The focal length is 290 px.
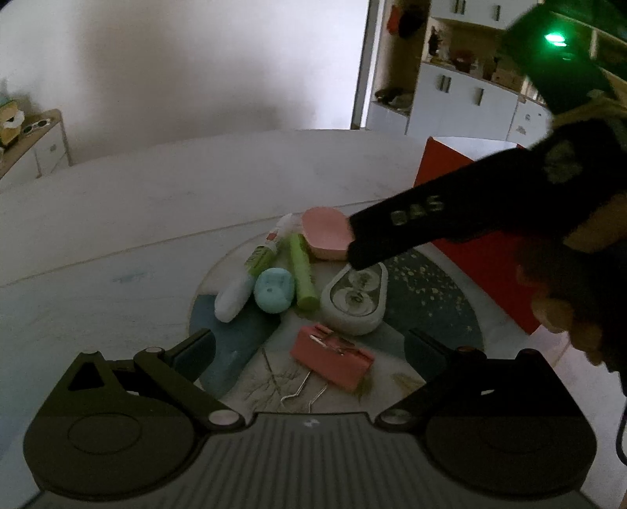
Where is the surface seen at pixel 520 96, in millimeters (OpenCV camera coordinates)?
(1445, -1150, 1333)

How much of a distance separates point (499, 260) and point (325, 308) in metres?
0.173

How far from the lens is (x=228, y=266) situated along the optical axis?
240mm

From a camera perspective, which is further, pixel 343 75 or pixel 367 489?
pixel 343 75

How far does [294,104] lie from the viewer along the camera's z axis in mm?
1081

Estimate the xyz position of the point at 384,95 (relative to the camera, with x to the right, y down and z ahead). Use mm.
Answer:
(811, -1835, 2689)

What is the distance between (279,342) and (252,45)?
109.7 cm

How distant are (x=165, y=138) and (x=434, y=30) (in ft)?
7.886

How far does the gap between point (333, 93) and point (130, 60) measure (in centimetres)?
87.0

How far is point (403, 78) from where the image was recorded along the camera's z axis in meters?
2.469

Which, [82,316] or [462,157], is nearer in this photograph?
[82,316]

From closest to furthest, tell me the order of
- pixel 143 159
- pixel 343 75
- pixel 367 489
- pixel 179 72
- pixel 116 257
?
pixel 367 489, pixel 116 257, pixel 143 159, pixel 179 72, pixel 343 75

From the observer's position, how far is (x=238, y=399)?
0.525 feet

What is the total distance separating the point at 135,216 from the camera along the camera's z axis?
0.266 meters

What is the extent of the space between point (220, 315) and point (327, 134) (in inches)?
17.85

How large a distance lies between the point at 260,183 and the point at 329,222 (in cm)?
12.4

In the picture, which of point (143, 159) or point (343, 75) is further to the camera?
point (343, 75)

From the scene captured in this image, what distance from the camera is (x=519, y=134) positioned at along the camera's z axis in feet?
4.824

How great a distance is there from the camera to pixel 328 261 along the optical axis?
25.3 cm

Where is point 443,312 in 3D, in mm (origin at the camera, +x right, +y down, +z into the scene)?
(118, 42, 235)

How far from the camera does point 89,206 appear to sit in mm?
264

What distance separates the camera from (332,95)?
3.712ft

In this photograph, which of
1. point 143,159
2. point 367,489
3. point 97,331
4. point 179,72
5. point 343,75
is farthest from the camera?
point 343,75
